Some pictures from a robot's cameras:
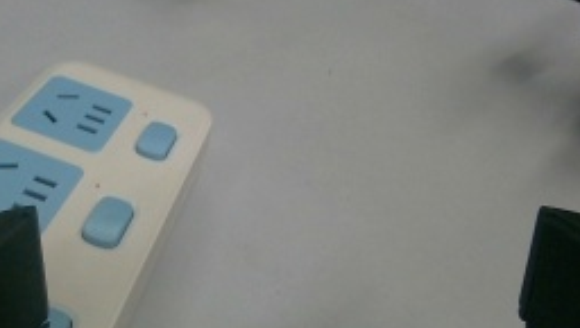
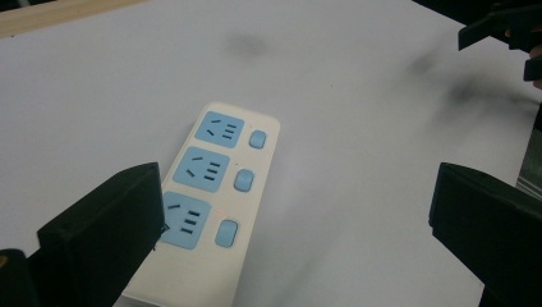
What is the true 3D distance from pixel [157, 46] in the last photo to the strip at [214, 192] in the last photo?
~22.6 centimeters.

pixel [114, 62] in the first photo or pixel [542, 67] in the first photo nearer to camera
Pixel [114, 62] in the first photo.

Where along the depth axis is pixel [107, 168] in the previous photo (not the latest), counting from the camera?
~16.5 centimeters.

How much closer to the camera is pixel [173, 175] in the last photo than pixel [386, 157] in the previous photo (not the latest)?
6.2 centimeters.

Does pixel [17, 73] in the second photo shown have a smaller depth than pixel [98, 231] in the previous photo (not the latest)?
No.

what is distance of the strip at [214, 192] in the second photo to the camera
~20.1 centimeters.

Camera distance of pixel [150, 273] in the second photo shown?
~16.3 centimeters.

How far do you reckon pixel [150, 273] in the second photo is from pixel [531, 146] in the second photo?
~43.1 centimeters.

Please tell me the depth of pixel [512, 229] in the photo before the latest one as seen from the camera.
~25.5 centimeters.

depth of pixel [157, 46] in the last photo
~33.2 centimeters.

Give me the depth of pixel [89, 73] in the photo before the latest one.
~19.8 centimeters.

